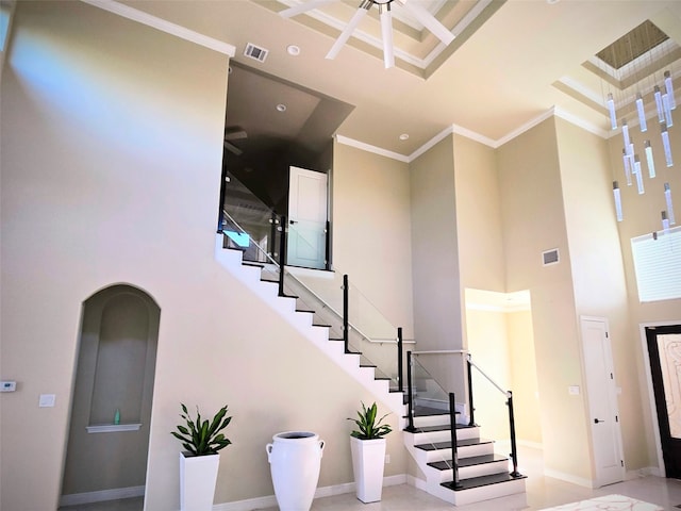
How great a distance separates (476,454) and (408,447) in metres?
0.92

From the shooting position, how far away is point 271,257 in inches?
209

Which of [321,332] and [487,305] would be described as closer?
[321,332]

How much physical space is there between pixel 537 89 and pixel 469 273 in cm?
298

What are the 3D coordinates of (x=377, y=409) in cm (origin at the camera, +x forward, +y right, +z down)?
(512, 47, 199)

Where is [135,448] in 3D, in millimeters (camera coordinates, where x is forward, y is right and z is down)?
(4875, -2519, 2375)

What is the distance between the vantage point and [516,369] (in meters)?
7.91

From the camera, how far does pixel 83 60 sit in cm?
453

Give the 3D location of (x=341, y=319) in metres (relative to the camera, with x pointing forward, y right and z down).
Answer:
(5.55, 0.01, 0.90)

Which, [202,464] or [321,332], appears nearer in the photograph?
[202,464]

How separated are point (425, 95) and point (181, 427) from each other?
18.3 ft

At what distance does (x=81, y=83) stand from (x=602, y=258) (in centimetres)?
757

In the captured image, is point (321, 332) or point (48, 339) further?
point (321, 332)

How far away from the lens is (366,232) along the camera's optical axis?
7.35 metres

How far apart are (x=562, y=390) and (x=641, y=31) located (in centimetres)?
507

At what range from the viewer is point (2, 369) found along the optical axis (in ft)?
12.0

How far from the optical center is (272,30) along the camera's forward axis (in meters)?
5.04

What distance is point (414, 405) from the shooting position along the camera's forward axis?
5805 millimetres

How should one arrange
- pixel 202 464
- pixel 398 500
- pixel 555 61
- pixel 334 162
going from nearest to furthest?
pixel 202 464
pixel 398 500
pixel 555 61
pixel 334 162

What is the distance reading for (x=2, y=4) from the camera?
4133 millimetres

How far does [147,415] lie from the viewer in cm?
502

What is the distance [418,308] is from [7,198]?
6.02 metres

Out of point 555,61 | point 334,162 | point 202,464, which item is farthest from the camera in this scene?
point 334,162
